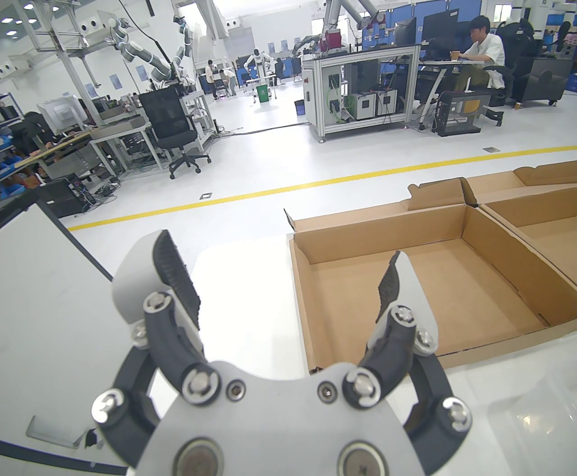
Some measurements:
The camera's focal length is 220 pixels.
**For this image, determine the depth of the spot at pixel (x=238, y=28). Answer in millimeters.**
4932 millimeters

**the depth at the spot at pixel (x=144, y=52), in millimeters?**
2487 millimeters

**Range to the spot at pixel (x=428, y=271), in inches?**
13.6 inches

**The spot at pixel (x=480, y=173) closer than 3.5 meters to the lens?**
yes

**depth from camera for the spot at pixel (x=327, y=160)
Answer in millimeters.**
2428 millimeters

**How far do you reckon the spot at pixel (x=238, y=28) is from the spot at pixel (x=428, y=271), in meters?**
7.060 meters

